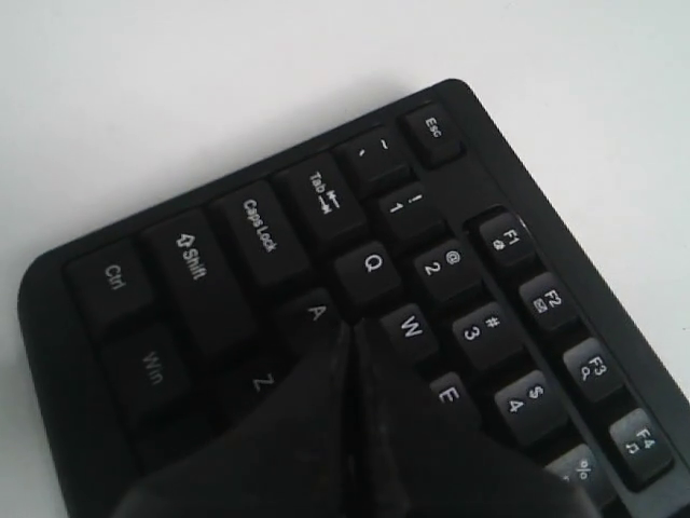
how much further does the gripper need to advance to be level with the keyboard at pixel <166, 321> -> 1.6 cm
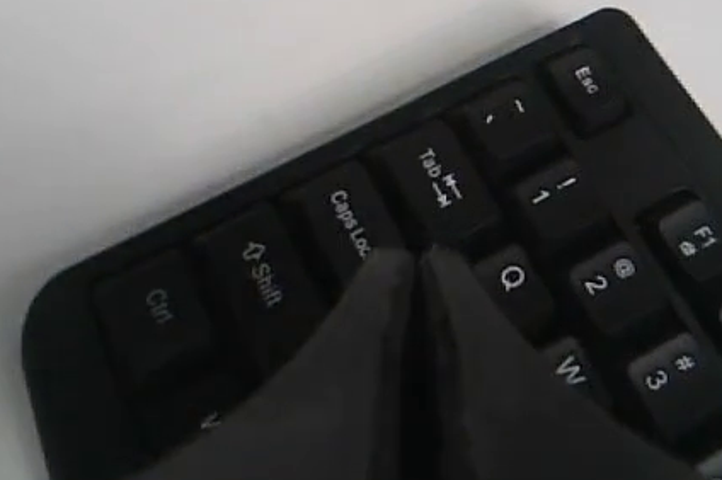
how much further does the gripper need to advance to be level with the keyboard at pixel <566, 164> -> 5.2 cm
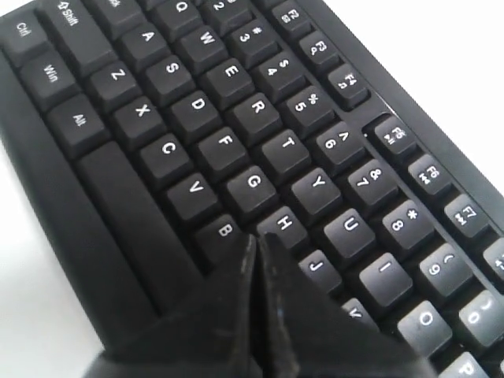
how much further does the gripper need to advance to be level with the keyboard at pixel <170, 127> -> 4.8 cm
